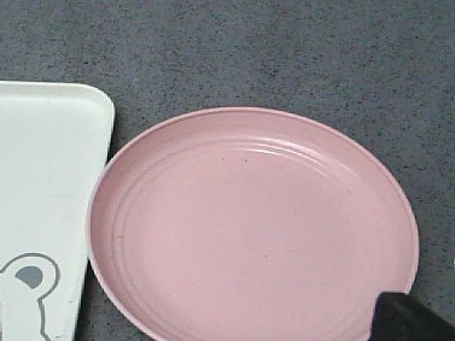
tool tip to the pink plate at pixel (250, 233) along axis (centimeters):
24.5
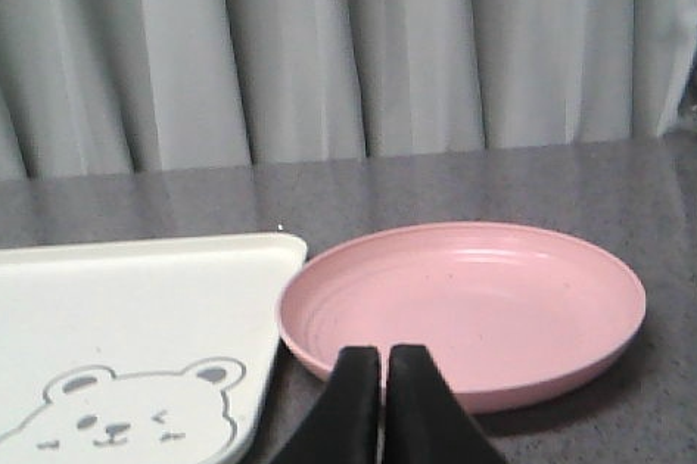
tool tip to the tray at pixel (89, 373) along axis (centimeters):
23.9
